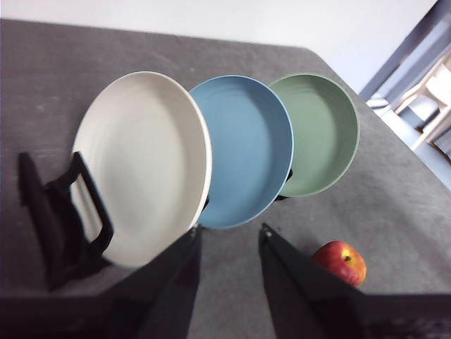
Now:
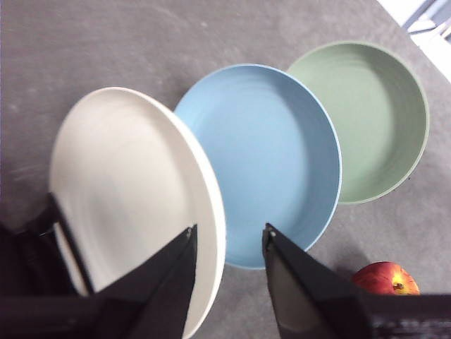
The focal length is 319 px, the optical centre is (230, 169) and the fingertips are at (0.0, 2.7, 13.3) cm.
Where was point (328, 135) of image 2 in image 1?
[286, 129]
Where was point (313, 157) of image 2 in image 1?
[275, 144]
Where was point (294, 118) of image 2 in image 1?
[262, 117]
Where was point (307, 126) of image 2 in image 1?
[271, 121]
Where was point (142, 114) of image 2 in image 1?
[158, 96]
